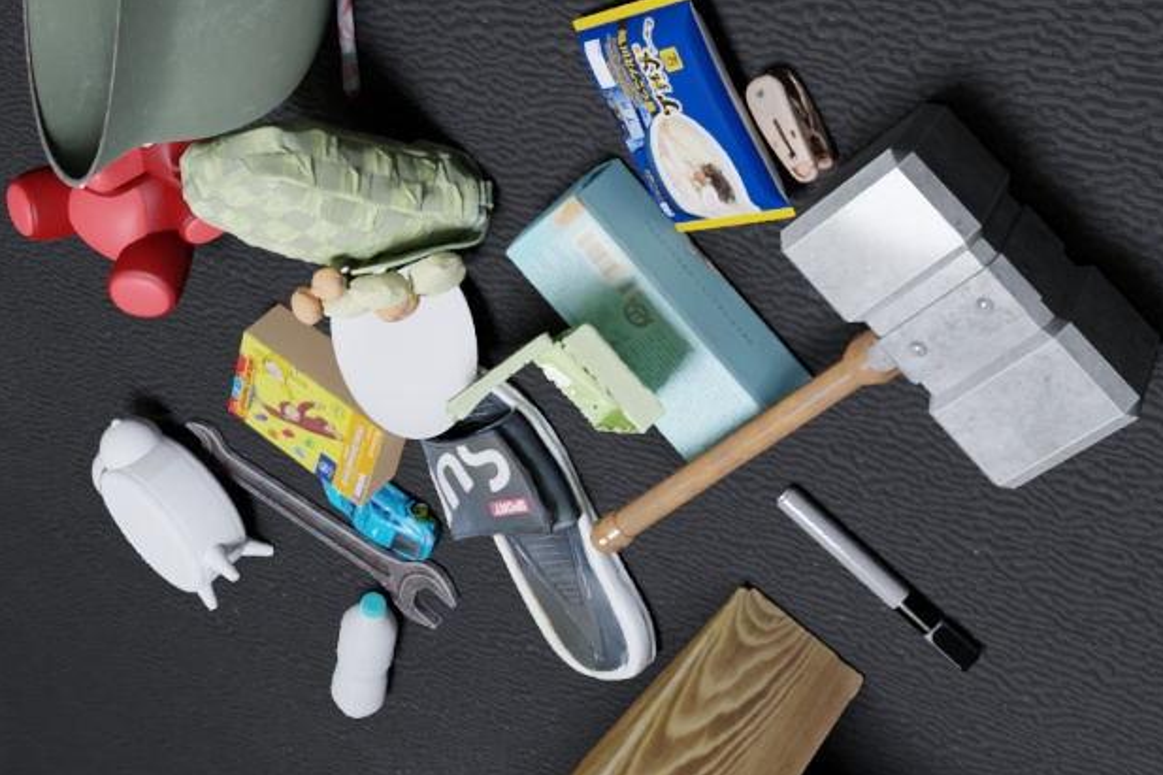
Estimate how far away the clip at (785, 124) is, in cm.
88.8
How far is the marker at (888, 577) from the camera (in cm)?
100.9
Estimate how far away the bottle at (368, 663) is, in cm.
136.5
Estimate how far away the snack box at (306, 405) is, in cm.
124.7
